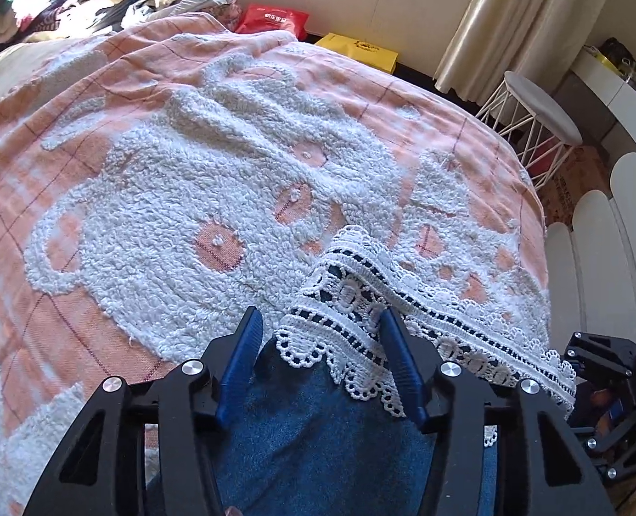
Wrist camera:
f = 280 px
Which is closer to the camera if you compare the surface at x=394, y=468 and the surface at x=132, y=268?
the surface at x=394, y=468
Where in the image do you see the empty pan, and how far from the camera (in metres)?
I'd need a view that shows the empty pan, and this one doesn't.
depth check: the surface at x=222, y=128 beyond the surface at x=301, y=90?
no
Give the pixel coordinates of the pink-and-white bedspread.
x=159, y=184
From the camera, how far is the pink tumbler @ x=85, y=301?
I can't see the pink tumbler here.
